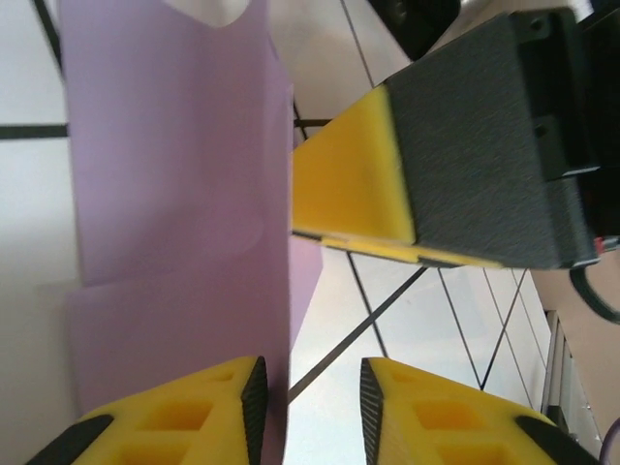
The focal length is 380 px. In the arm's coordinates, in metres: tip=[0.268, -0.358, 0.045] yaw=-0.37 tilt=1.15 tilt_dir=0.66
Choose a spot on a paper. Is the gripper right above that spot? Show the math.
Paper: at (175, 193)
Where the gripper would land: (220, 380)
Gap right in the image ≈ -0.025 m
Gap up in the image ≈ 0.054 m
Image right, in the arm's axes = (cos(yaw), sin(yaw)) = (cos(-0.37), sin(-0.37)) = (0.932, -0.362)
Image up, in the arm's axes = (-sin(yaw), cos(yaw)) = (0.362, 0.932)
Move = gap right * image right + gap up * image up = -0.025 * (0.932, -0.362) + 0.054 * (0.362, 0.932) = (-0.004, 0.059) m
New position = tip + move = (0.268, -0.358) + (-0.004, 0.059) = (0.264, -0.299) m
Length of the move = sqrt((-0.004)^2 + 0.059^2) = 0.059 m
Lined up (within 0.02 m)? 0.059 >= 0.02, so no
